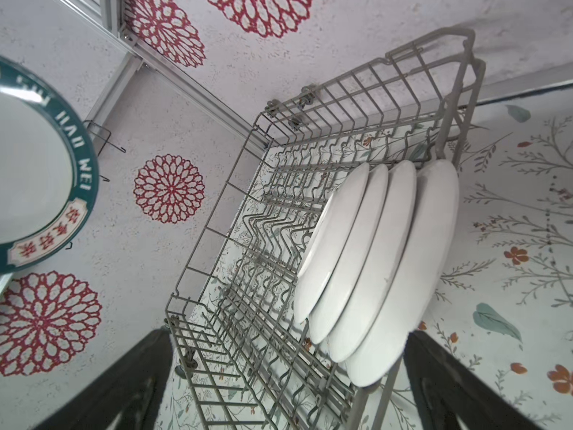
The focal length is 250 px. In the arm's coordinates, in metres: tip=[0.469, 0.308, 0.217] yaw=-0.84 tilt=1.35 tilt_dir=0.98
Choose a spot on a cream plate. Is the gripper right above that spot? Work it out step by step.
Cream plate: pixel (380, 350)
Spot straight below the gripper: (468, 399)
Gap right in the picture: about -0.007 m
Gap up in the picture: about 0.016 m
Picture right, in the arm's axes = (cos(yaw), sin(yaw)) = (cos(-0.84), sin(-0.84)) = (0.667, -0.745)
Picture up, in the arm's axes = (-sin(yaw), cos(yaw)) = (0.745, 0.667)
Move = gap right * picture right + gap up * picture up = -0.007 * (0.667, -0.745) + 0.016 * (0.745, 0.667) = (0.007, 0.016) m
Goal = tip + move = (0.469, 0.308) + (0.007, 0.016) = (0.476, 0.324) m
Length of the move = sqrt(0.007^2 + 0.016^2) = 0.017 m
Lined up (within 0.02 m)? 0.017 < 0.02, so yes
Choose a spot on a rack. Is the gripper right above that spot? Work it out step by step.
Rack: pixel (385, 113)
Spot straight below the gripper: (468, 399)
Gap right in the picture: about 0.047 m (measured in the arm's xy plane; from this camera angle, the point appears left of the landing spot)
Gap up in the picture: about 0.337 m
Picture right, in the arm's axes = (cos(yaw), sin(yaw)) = (cos(-0.84), sin(-0.84)) = (0.667, -0.745)
Picture up, in the arm's axes = (-sin(yaw), cos(yaw)) = (0.745, 0.667)
Move = gap right * picture right + gap up * picture up = 0.047 * (0.667, -0.745) + 0.337 * (0.745, 0.667) = (0.282, 0.190) m
Goal = tip + move = (0.469, 0.308) + (0.282, 0.190) = (0.751, 0.498) m
Length of the move = sqrt(0.282^2 + 0.190^2) = 0.340 m
Lined up (within 0.02 m)? 0.340 >= 0.02, so no
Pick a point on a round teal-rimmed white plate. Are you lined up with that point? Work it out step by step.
Round teal-rimmed white plate: pixel (19, 169)
Spot straight below the gripper: (468, 399)
Gap right in the picture: about -0.189 m
Gap up in the picture: about 0.145 m
Picture right, in the arm's axes = (cos(yaw), sin(yaw)) = (cos(-0.84), sin(-0.84)) = (0.667, -0.745)
Picture up, in the arm's axes = (-sin(yaw), cos(yaw)) = (0.745, 0.667)
Move = gap right * picture right + gap up * picture up = -0.189 * (0.667, -0.745) + 0.145 * (0.745, 0.667) = (-0.018, 0.238) m
Goal = tip + move = (0.469, 0.308) + (-0.018, 0.238) = (0.451, 0.546) m
Length of the move = sqrt((-0.018)^2 + 0.238^2) = 0.239 m
Lined up (within 0.02 m)? 0.239 >= 0.02, so no
